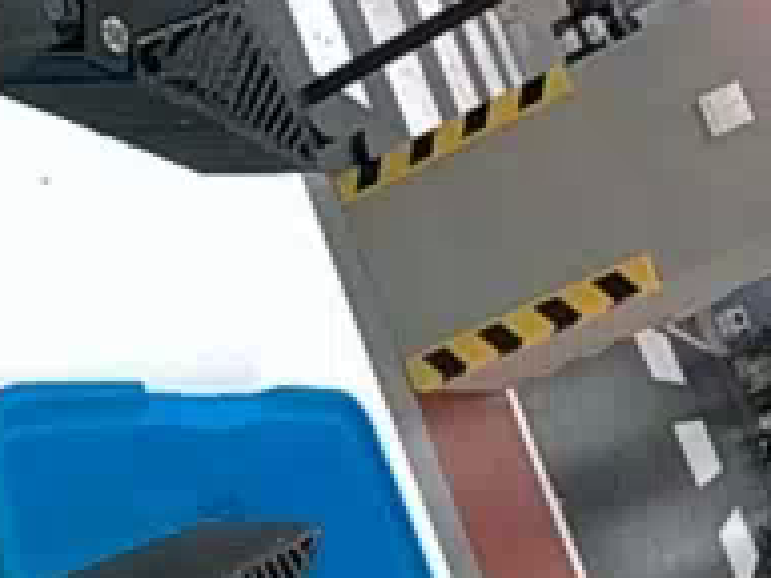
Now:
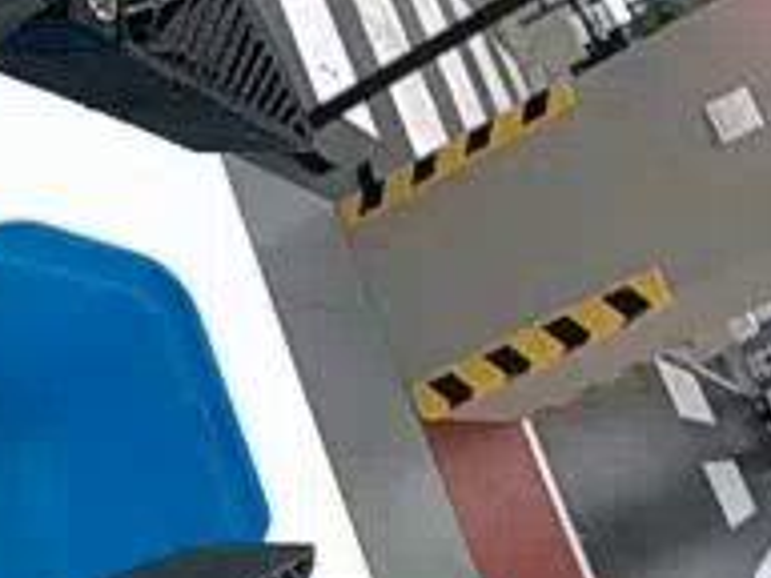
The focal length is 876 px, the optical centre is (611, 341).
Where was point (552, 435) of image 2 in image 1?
[533, 402]
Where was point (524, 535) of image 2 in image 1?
[508, 501]
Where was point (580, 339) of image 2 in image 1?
[570, 319]
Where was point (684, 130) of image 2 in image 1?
[676, 123]
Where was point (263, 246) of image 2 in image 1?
hidden
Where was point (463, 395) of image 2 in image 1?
[456, 369]
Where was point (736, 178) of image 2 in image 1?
[725, 171]
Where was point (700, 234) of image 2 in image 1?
[689, 224]
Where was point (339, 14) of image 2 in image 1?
out of view
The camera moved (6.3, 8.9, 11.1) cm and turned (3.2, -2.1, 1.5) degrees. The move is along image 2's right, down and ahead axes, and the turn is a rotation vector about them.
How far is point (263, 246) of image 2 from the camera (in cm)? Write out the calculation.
In image 1: hidden, so can't triangulate
Depth ≈ 216.0 cm
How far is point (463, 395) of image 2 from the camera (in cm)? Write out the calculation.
In image 1: (456, 369)
Lens distortion: small
Corrected for the turn = (456, 369) rotated by (-3.2, 2.1, -1.5) degrees = (490, 421)
Shift in x = 490 − 463 = 27 px
Pixels from centre = 490 − 611 = -121 px
Depth = (focal length × move right − pixels from centre × move ahead) ÷ shift = (876 × 6.3 − (-121) × 11.1) ÷ 27 = (5518.8 − (-1343.1)) ÷ 27 = 6861.9 ÷ 27 = 254.1 cm
